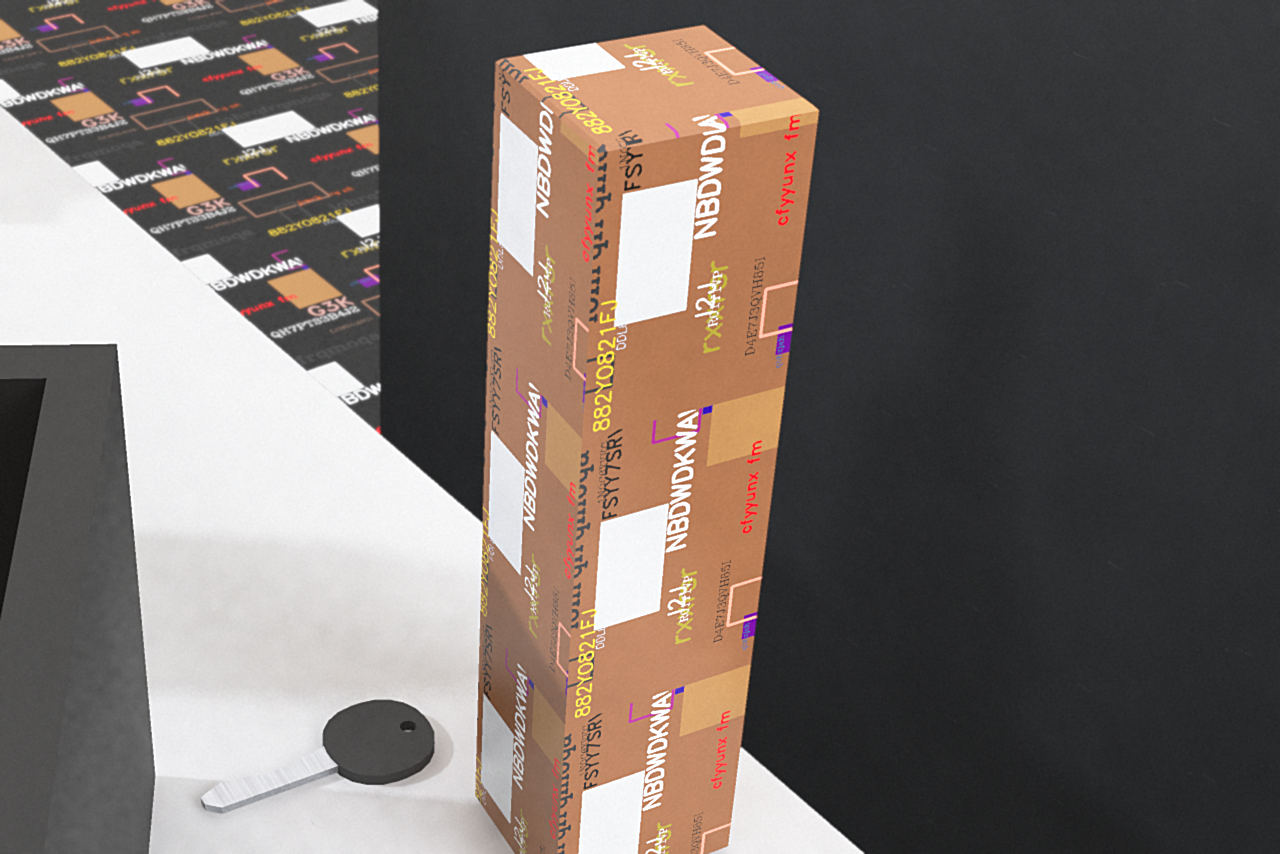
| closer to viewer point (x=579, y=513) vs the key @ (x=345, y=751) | point (x=579, y=513) |
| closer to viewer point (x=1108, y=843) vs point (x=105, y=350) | point (x=105, y=350) |
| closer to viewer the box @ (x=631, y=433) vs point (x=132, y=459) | box @ (x=631, y=433) |
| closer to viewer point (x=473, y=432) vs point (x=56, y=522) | point (x=56, y=522) |
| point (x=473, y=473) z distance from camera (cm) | 122.6 |
